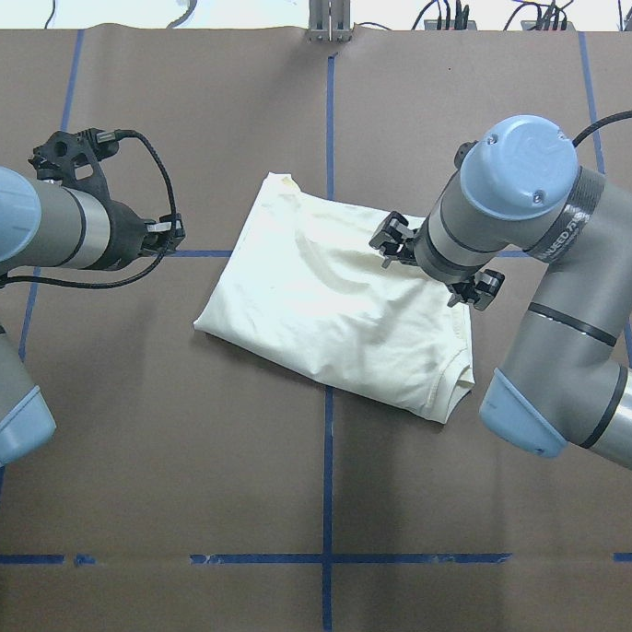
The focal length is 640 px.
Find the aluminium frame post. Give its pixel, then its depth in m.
(329, 21), 0.991 m
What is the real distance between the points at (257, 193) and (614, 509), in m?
0.629
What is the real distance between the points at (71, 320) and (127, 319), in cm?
7.5
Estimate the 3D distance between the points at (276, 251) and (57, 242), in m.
0.355
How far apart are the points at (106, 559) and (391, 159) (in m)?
0.659
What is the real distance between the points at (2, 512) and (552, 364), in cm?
65.7
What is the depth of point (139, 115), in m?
0.979
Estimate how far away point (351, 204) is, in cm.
91.8
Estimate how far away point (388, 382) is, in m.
0.802
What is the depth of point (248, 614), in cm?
73.5
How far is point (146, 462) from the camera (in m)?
0.795
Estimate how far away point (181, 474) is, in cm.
79.1
